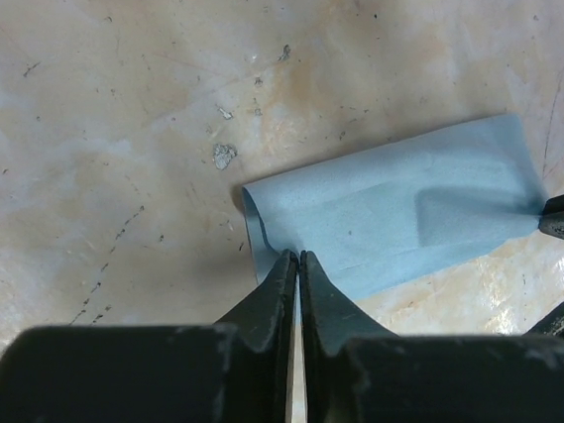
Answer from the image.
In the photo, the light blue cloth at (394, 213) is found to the right of the gripper.
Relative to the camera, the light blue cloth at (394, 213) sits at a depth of 6.4 inches.
